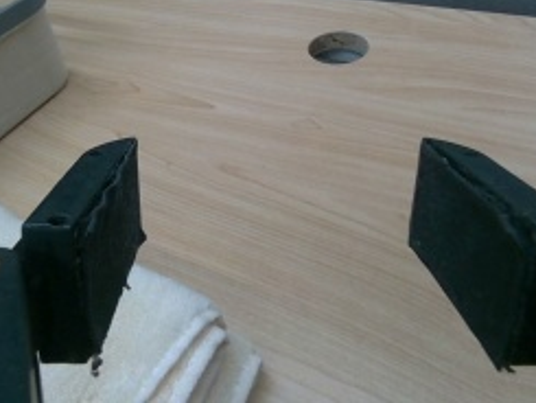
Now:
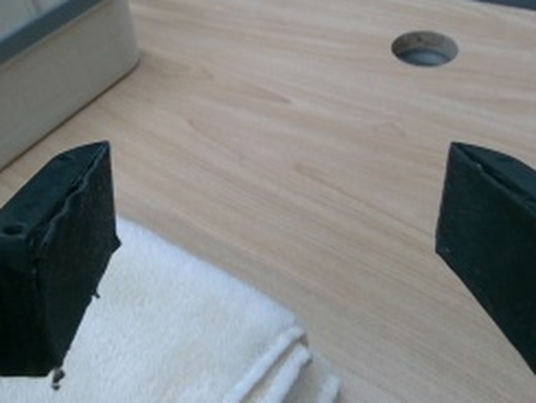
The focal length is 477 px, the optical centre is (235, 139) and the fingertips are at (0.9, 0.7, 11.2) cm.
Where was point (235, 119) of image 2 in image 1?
[162, 128]
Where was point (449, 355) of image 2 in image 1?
[364, 325]
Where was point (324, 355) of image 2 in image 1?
[248, 339]
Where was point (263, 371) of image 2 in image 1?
[178, 354]
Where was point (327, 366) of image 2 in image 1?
[247, 347]
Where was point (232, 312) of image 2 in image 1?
[149, 303]
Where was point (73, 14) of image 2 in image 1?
out of view
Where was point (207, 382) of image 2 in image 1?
[126, 373]
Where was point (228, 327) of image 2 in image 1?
[145, 318]
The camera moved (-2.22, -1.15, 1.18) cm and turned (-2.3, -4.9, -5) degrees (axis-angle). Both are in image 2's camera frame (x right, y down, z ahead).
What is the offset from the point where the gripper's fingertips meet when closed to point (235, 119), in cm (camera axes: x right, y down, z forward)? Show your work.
Match in image 1: (162, 128)
Lens distortion: small
With the camera's turn undone = (162, 128) rotated by (2.3, 4.9, 5) degrees = (205, 105)
Shift in x = 205 - 235 = -30 px
Pixels from centre = 205 - 235 = -30 px
Depth = (focal length × move right - pixels from centre × move ahead) / shift = (477 × (-2.22) - (-30) × 1.18) / (-30) = (-1058.94 - (-35.4)) / (-30) = -1023.54 / (-30) = 34.1 cm
Right of the camera = (x - centre x) × depth / focal length = (235 - 235) × 34.1 / 477 = 0.0 cm
Down from the camera = (y - centre y) × depth / focal length = (119 - 139) × 34.1 / 477 = -1.4 cm
From the fingertips = (right, down, depth) - fingertips = (0.0, -1.4, 34.1) - (0.9, 0.7, 11.2) = (-0.9, -2.1, 22.9) cm
Between the fingers? no
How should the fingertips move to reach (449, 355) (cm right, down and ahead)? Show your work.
Match in image 1: (364, 325)
Lens distortion: small
With the camera's turn undone = (364, 325) rotated by (2.3, 4.9, 5) degrees = (390, 320)
Shift in x = 390 - 449 = -59 px
Pixels from centre = 390 - 235 = 155 px
Depth = (focal length × move right - pixels from centre × move ahead) / shift = (477 × (-2.22) - 155 × 1.18) / (-59) = (-1058.94 - 182.9) / (-59) = -1241.84 / (-59) = 21.0 cm
Right of the camera = (x - centre x) × depth / focal length = (449 - 235) × 21.0 / 477 = 9.4 cm
Down from the camera = (y - centre y) × depth / focal length = (355 - 139) × 21.0 / 477 = 9.5 cm
From the fingertips = (right, down, depth) - fingertips = (9.4, 9.5, 21.0) - (0.9, 0.7, 11.2) = (8.5, 8.8, 9.8) cm
Between the fingers? no
